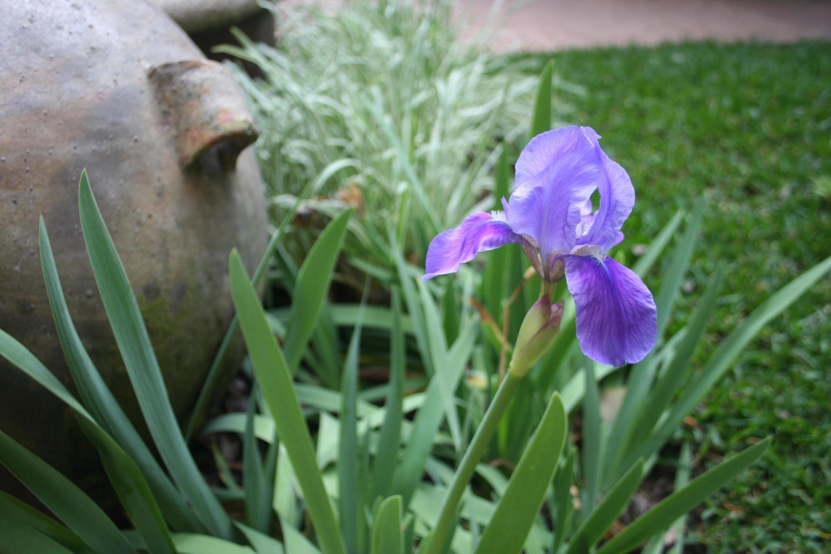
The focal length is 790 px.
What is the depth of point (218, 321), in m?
0.507
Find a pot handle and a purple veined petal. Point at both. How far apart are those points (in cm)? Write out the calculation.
Pot handle: at (203, 113), depth ≈ 47.3 cm
Purple veined petal: at (555, 187), depth ≈ 29.9 cm
Offset in the image plane ≈ 19.0 cm
Depth offset = 47.3 - 29.9 = 17.4 cm
Straight-line distance = √(offset in the image plane² + depth offset²) = √(19.0² + 17.4²) = 25.8 cm
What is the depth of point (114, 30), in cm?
46.7
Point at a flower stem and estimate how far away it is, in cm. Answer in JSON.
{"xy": [470, 464], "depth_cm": 33.9}
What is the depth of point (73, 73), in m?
0.433
